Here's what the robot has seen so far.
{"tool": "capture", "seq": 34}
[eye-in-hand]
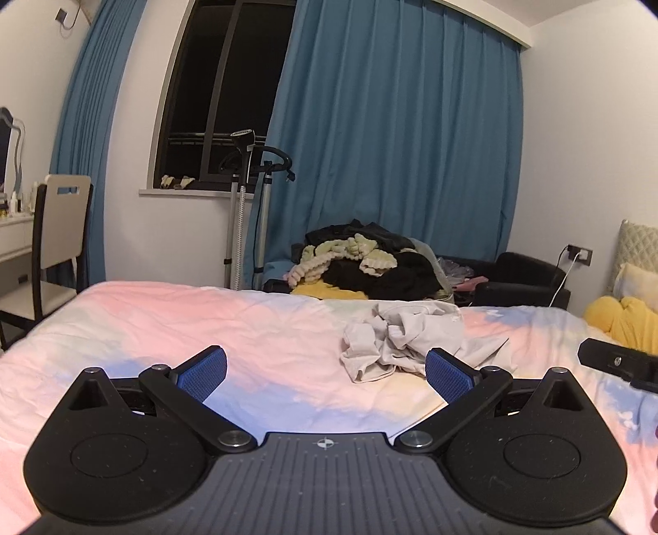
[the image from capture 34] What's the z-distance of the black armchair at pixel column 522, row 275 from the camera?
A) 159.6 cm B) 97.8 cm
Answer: A
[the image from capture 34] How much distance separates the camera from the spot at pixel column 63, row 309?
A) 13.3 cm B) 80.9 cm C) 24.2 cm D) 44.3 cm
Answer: D
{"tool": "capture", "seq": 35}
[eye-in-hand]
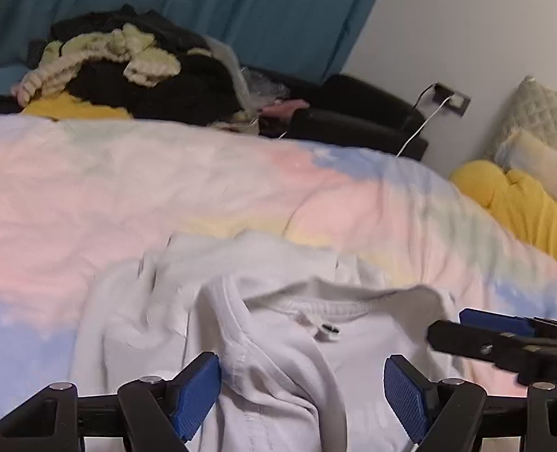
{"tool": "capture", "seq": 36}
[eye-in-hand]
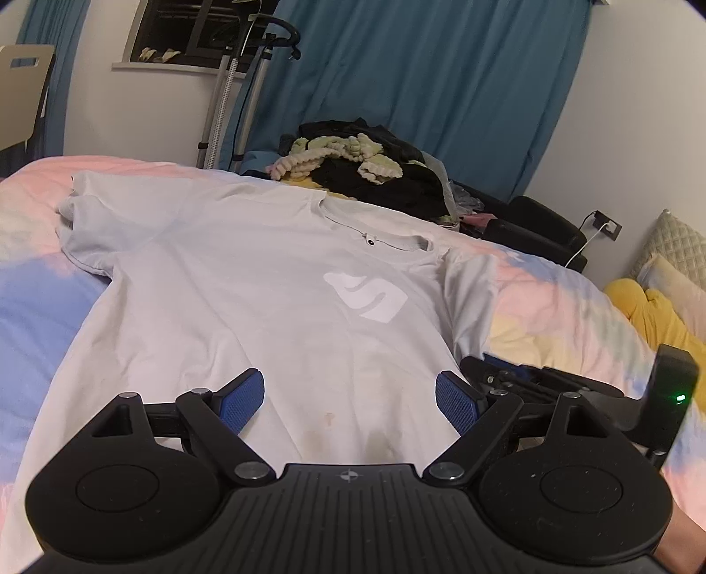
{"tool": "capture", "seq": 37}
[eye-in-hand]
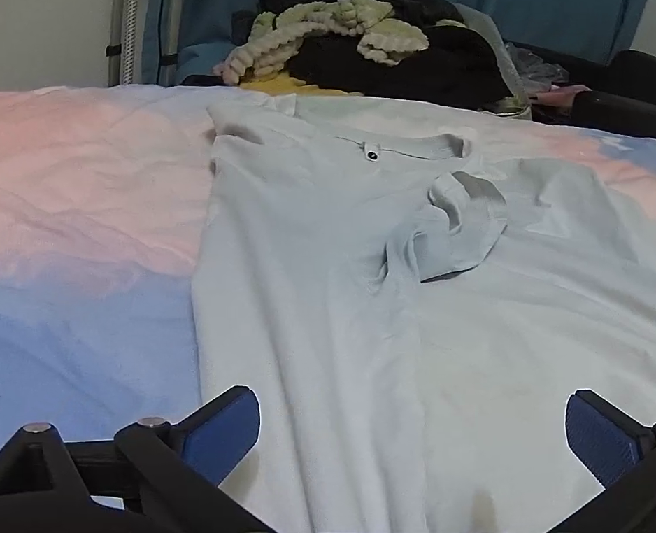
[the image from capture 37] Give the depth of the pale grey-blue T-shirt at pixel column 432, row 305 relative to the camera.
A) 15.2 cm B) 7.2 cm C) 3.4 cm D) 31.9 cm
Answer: D
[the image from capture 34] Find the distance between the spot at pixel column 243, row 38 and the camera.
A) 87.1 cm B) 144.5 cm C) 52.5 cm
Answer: B
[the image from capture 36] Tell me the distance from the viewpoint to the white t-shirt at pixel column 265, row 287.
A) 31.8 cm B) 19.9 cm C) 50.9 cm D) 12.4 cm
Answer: A
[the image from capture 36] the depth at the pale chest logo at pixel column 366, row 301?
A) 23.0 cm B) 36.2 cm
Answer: B
